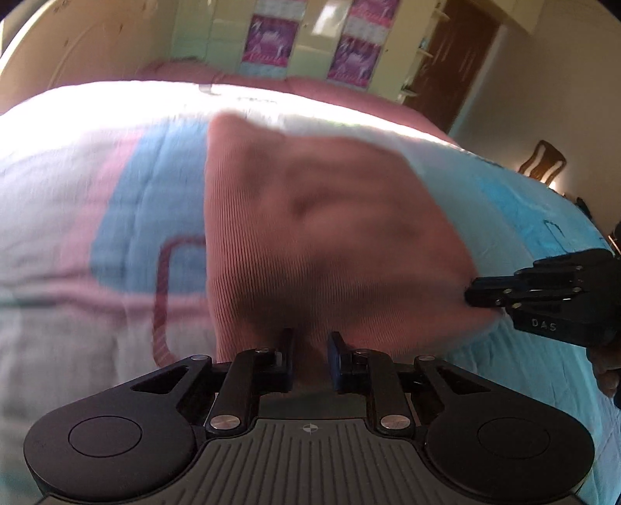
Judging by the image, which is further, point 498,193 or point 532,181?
point 532,181

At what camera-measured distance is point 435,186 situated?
426 millimetres

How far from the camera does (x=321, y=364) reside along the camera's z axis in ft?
0.497

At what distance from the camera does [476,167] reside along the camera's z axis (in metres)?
0.546

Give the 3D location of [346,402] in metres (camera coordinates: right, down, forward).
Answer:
(0.022, 0.084, 0.168)

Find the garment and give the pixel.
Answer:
(322, 233)

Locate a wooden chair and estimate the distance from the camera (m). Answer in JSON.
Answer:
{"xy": [543, 159], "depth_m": 2.082}

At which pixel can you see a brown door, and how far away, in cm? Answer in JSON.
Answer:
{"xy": [462, 58], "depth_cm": 242.0}

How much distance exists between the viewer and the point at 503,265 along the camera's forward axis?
352mm

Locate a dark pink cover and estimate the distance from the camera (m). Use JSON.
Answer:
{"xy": [311, 87], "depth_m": 1.446}

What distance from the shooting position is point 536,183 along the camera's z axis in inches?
29.57

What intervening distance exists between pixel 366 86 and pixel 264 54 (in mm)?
982

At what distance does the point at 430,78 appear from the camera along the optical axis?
263.8 cm

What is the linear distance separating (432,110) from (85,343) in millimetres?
3821

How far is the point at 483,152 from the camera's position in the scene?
286.9cm

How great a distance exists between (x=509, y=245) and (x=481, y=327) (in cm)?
25.8

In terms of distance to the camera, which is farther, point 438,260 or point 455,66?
point 455,66

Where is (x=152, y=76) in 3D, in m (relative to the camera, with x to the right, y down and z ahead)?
(-0.807, -0.970, 1.075)

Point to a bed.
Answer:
(58, 218)

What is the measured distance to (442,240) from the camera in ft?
0.913

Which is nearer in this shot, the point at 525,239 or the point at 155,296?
the point at 155,296

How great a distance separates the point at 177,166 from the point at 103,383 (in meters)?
0.238
